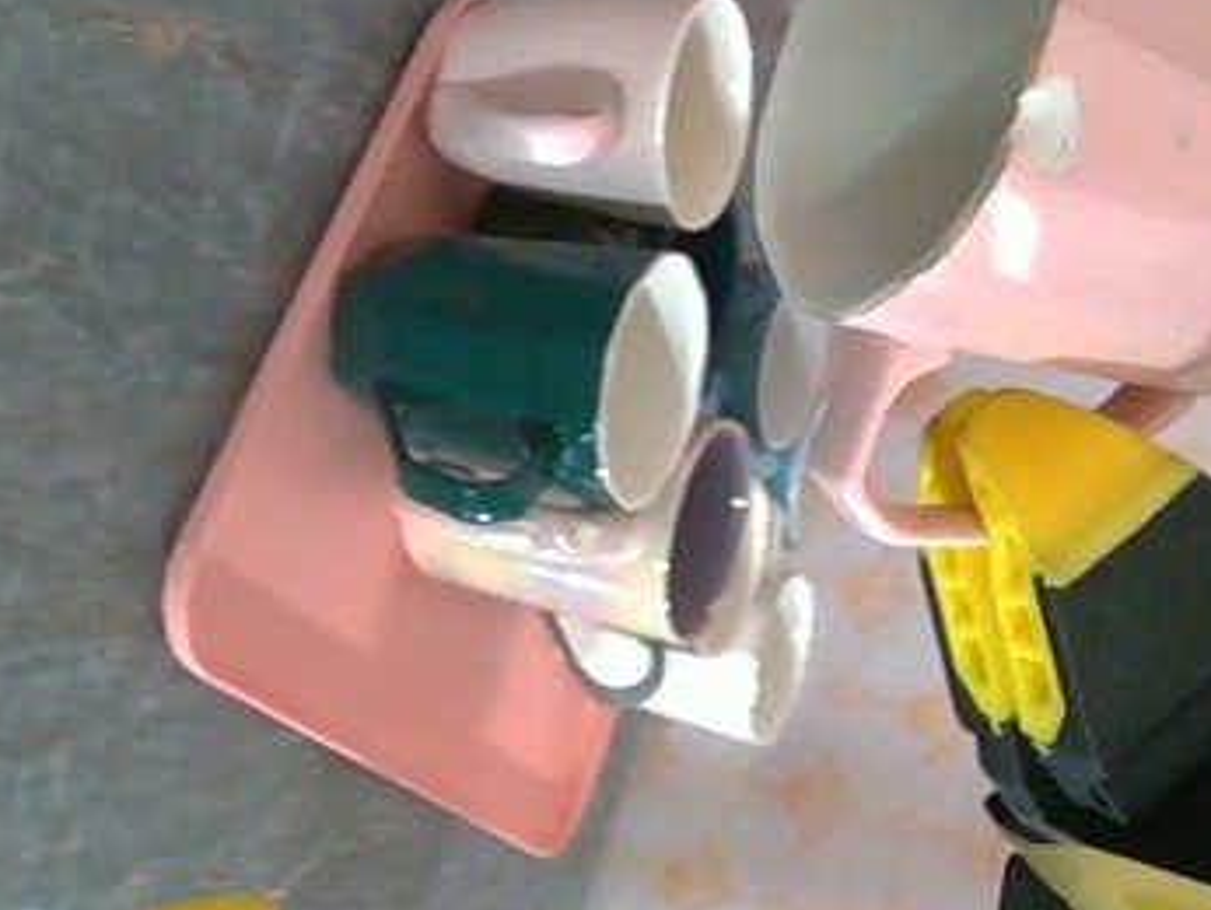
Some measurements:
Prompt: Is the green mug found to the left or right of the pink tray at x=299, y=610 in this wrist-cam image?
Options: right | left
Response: right

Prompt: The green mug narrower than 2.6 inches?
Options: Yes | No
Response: No

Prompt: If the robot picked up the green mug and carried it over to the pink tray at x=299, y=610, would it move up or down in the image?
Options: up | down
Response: down

